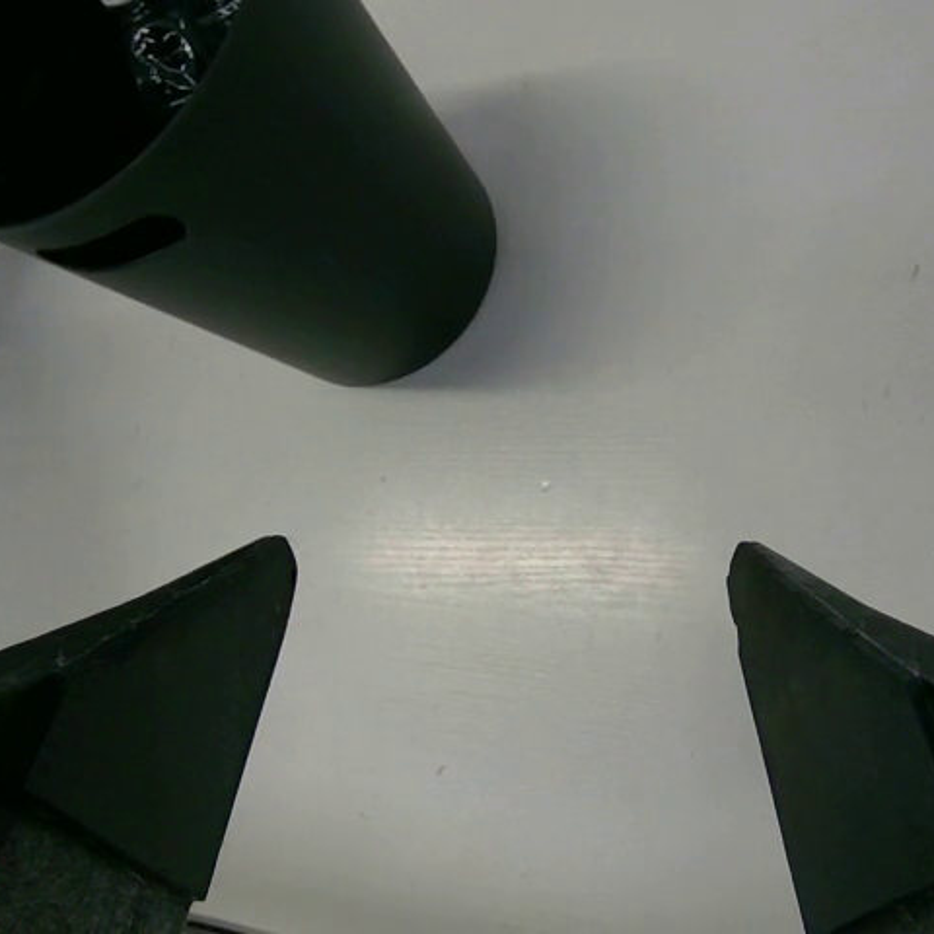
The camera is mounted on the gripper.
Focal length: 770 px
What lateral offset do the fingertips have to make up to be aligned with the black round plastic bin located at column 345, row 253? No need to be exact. 9cm to the left
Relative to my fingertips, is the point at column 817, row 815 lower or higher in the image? lower
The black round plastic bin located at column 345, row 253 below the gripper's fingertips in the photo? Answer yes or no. no
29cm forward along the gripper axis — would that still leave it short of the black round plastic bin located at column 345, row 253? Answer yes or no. no
